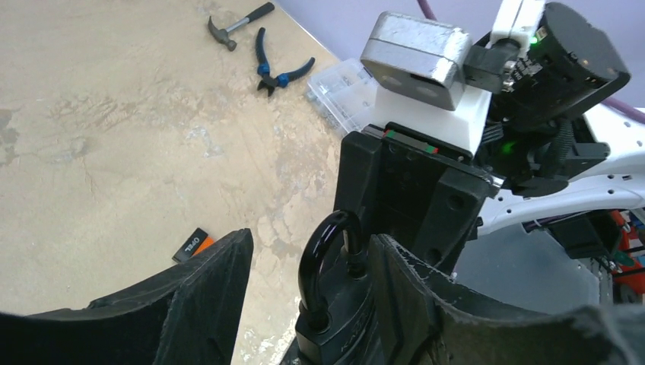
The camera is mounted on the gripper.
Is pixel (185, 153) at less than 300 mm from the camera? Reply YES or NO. NO
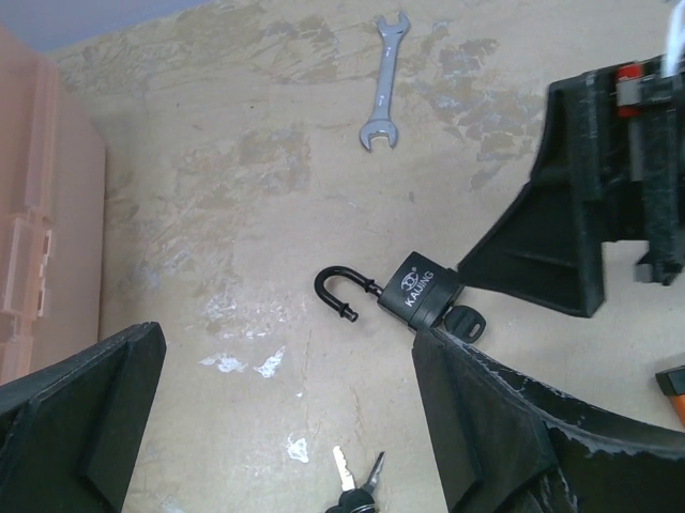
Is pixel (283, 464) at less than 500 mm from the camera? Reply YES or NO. YES
